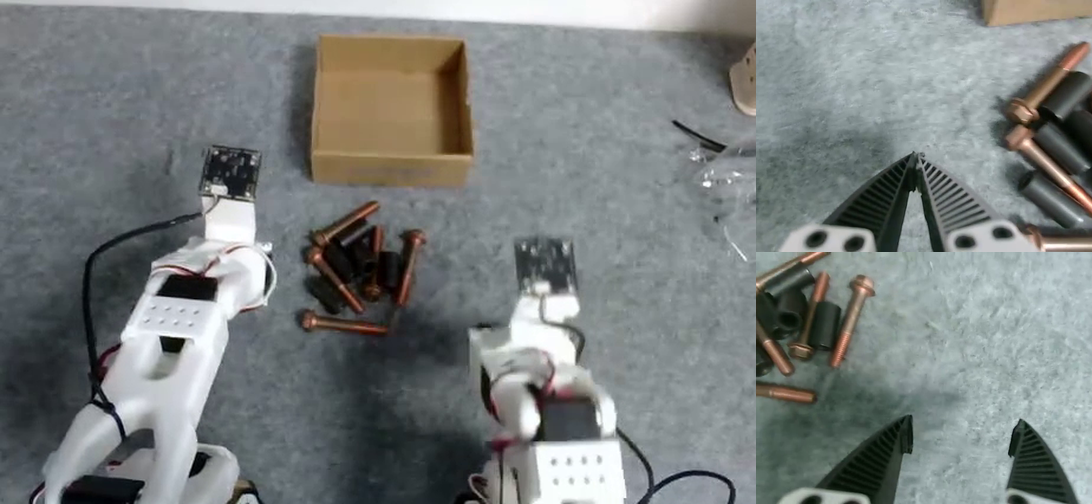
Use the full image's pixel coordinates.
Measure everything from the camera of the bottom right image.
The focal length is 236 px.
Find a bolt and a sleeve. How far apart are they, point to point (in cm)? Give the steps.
Bolt: at (852, 320), depth ≈ 18.4 cm
Sleeve: at (824, 325), depth ≈ 17.8 cm
Difference across the image ≈ 1.9 cm
Depth difference = 18.4 - 17.8 = 0.6 cm
Distance = √(difference across the image² + depth difference²) = √(1.9² + 0.6²) = 2.0 cm
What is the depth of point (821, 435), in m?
0.174
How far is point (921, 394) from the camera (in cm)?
17.7
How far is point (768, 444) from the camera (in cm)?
17.4
